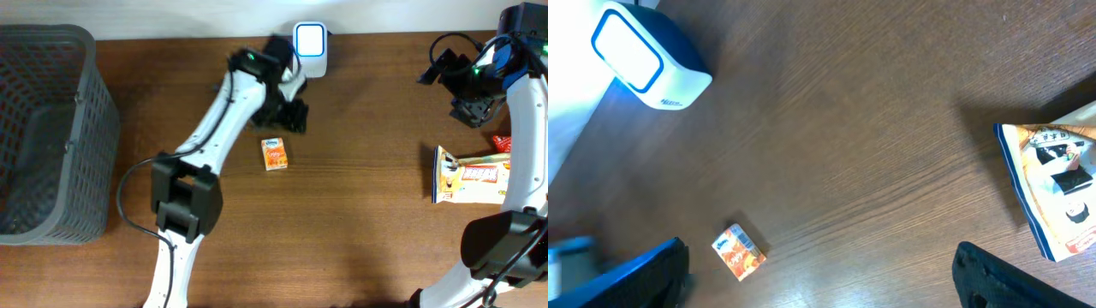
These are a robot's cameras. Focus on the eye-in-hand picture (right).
[request] How far sideways must you move the gripper to be aligned with the snack bag located at 1049,201?
[reply] right by 18.1 cm
[request] The snack bag located at 1049,201 is how far from the camera?
[reply] 21.8 cm
